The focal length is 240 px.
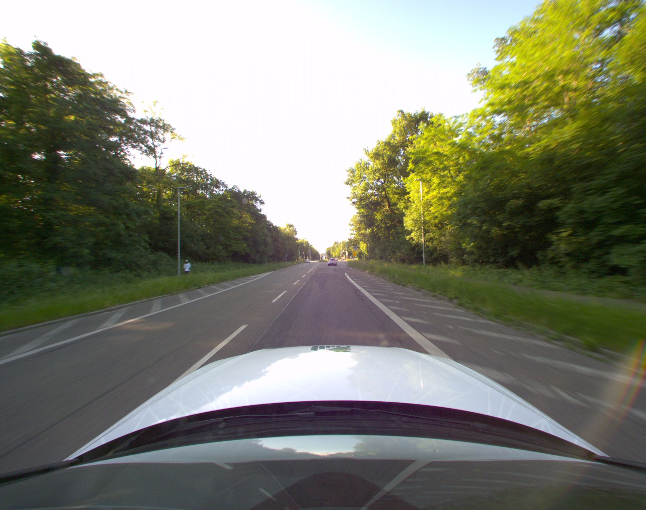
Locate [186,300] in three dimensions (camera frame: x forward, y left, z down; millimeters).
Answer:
(10924, 6370, 2079)

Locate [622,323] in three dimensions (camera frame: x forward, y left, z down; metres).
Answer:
(4.02, -4.90, 1.15)

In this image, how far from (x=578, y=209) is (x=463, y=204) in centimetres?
490

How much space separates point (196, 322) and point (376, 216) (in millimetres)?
35107

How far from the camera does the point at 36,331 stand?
22.0 feet

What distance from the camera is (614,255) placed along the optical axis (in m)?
7.42

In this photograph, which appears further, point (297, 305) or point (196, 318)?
point (297, 305)

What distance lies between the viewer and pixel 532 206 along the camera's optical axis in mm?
10699

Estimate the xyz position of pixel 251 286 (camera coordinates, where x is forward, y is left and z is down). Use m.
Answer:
(14.79, 4.64, 2.02)

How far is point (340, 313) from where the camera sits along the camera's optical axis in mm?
6947

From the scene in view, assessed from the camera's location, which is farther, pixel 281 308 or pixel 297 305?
pixel 297 305

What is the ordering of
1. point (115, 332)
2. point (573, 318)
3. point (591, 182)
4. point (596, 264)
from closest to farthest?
point (573, 318)
point (115, 332)
point (591, 182)
point (596, 264)

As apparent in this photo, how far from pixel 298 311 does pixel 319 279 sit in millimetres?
11656

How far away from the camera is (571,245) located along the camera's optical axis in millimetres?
9476

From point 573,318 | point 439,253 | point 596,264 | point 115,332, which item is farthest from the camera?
point 439,253

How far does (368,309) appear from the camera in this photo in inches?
291

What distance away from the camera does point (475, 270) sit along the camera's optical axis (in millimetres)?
15962

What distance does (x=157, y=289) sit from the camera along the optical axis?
12.7 m

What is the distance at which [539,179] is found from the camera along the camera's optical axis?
30.9ft

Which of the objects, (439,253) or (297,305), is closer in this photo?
(297,305)

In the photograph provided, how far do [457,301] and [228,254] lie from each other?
34.0 meters

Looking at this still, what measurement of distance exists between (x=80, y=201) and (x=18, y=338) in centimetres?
1809

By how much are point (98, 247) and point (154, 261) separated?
3.99m
